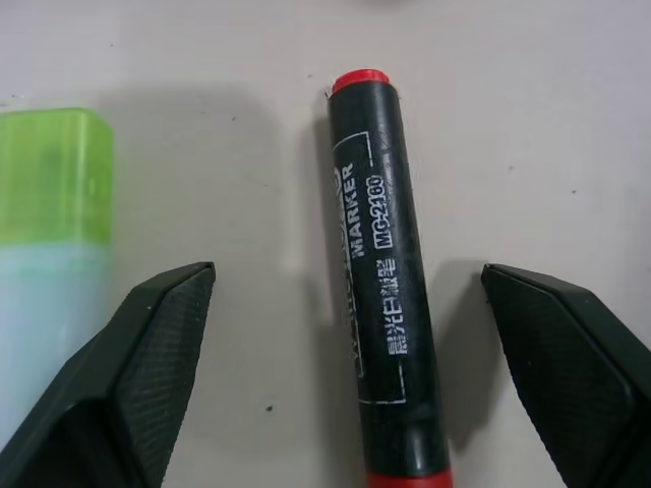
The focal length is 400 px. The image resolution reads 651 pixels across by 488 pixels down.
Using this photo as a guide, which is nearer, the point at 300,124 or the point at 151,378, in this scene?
the point at 151,378

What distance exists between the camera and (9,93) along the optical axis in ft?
0.381

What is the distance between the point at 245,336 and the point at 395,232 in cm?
4.5

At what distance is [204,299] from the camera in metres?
0.090

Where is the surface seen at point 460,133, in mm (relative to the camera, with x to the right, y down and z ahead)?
(37, -31, 110)

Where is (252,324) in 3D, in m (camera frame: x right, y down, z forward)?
(-0.018, 0.020, 0.102)

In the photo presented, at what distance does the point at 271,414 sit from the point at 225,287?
3.4 cm

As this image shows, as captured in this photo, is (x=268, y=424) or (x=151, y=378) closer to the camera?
(x=151, y=378)

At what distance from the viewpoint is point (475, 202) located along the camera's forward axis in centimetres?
10.7

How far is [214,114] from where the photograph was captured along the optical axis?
11.5 centimetres

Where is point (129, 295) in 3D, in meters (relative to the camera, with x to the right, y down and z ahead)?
(-0.036, 0.009, 0.073)

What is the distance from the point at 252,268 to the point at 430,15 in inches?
3.57

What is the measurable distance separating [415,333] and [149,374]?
5.3 centimetres

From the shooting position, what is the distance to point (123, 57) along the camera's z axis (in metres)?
0.118

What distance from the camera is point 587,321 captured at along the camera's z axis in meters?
0.067

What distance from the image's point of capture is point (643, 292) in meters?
0.102

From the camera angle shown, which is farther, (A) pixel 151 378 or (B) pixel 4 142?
(B) pixel 4 142

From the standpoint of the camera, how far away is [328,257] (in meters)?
0.105

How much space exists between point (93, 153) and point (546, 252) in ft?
0.384

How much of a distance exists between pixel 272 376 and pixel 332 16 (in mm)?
104

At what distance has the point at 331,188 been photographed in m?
0.109
